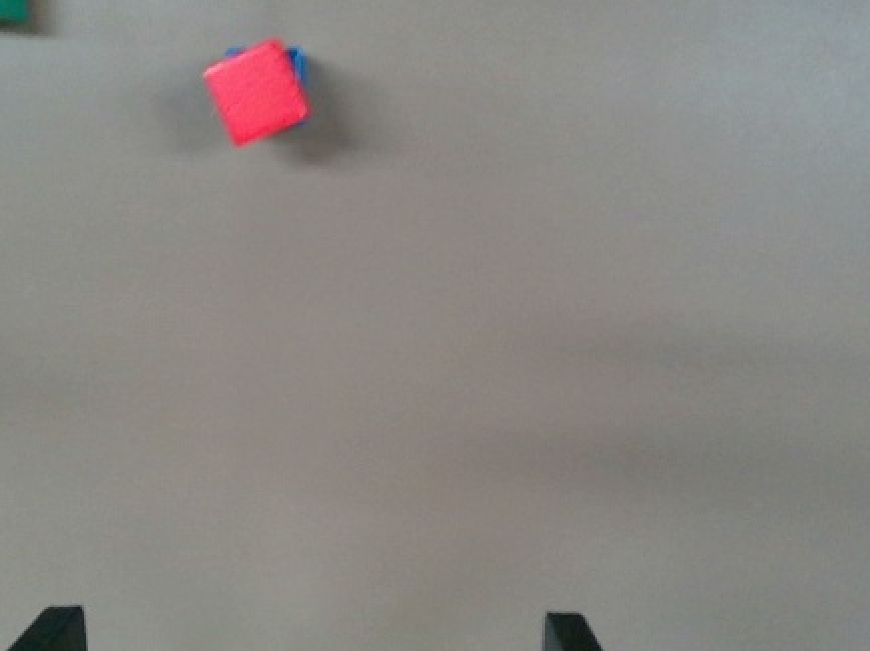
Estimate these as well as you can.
- Check whether the red block measures more than 3 inches from side to side. (yes/no)
= no
- Estimate depth: the red block. [inches] A rough figure will do.
= 19
